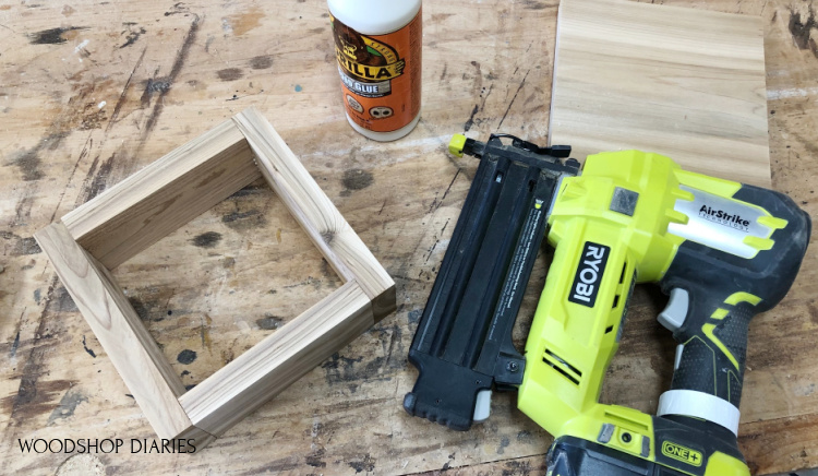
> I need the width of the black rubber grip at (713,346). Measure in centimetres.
The black rubber grip at (713,346): about 4.8 centimetres.
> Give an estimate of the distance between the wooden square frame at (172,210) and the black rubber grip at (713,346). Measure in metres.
Looks like 0.396 metres.
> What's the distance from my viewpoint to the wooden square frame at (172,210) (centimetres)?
It's roughly 58.9 centimetres from the lens.
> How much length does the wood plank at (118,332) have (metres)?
close to 0.165 metres
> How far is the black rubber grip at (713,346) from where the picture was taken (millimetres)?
538 millimetres.
